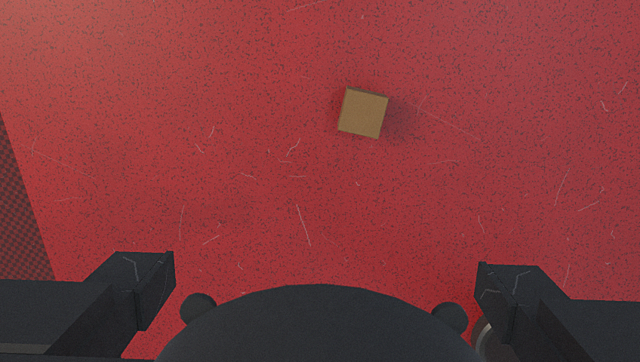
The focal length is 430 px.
line length the point at (x=207, y=8) to the cube at (x=362, y=112): 17 cm.
the cube at (x=362, y=112) depth (from camera): 37 cm.
measured depth of the point at (x=207, y=8): 38 cm.
